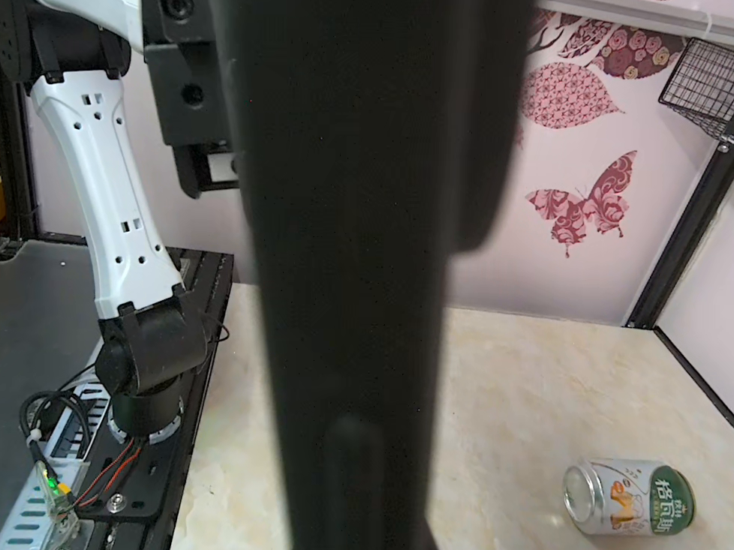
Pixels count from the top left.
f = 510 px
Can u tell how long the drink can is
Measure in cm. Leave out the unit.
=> 12.5
